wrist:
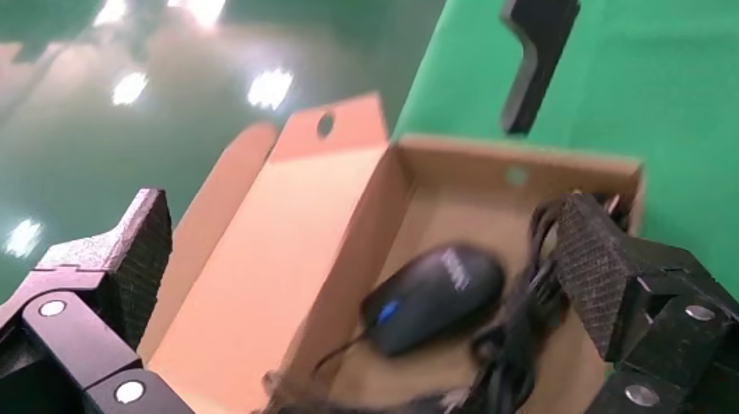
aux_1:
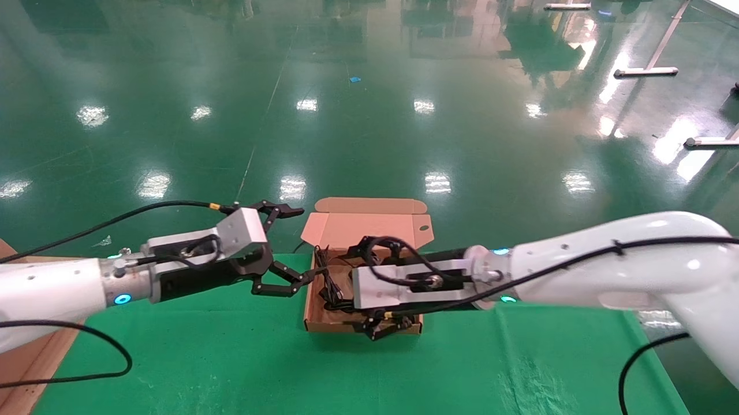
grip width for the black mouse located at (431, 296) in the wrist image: 5.8 cm.
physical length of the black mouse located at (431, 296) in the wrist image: 11.0 cm.
